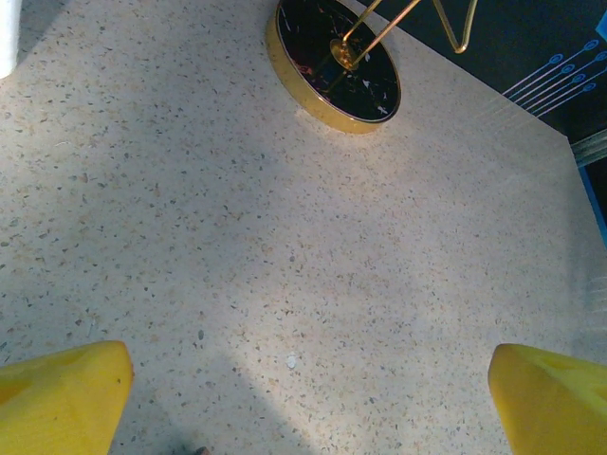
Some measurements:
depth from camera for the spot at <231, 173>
10.5 inches

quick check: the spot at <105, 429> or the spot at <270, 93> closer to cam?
The spot at <105, 429>

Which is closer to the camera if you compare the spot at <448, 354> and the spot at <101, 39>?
The spot at <101, 39>

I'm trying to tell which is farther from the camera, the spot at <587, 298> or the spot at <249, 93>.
The spot at <587, 298>

